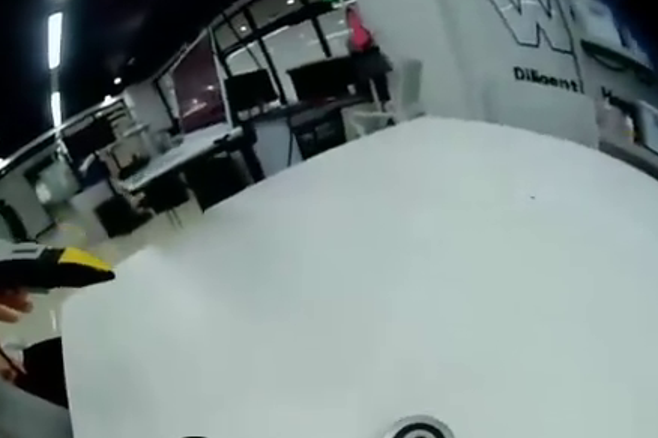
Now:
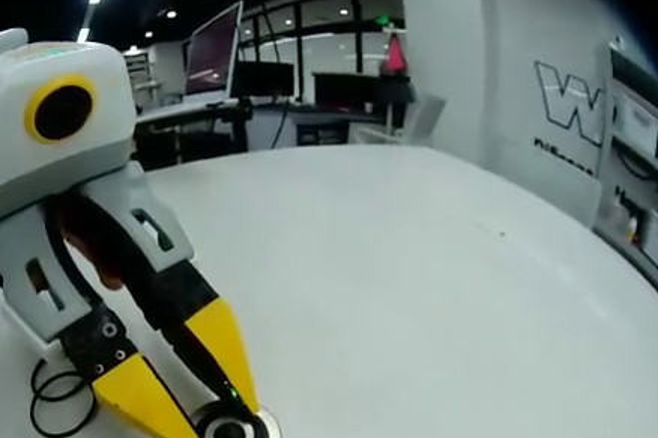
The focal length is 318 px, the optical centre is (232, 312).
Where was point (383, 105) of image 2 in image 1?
[365, 82]
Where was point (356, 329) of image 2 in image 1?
[445, 345]
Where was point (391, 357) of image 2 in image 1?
[480, 363]
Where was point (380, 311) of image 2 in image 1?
[459, 320]
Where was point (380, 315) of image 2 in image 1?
[460, 324]
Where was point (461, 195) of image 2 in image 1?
[479, 162]
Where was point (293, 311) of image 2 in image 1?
[386, 344]
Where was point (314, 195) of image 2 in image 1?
[353, 209]
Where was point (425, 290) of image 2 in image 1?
[488, 284]
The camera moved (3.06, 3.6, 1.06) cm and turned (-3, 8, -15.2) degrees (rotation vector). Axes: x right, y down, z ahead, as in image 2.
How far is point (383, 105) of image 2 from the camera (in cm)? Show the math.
Match in image 1: (365, 82)
Lens distortion: too large to triangulate
Depth by eye ≈ 179.9 cm
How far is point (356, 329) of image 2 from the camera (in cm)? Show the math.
Match in image 1: (445, 345)
Lens distortion: too large to triangulate
Depth by eye ≈ 19.1 cm
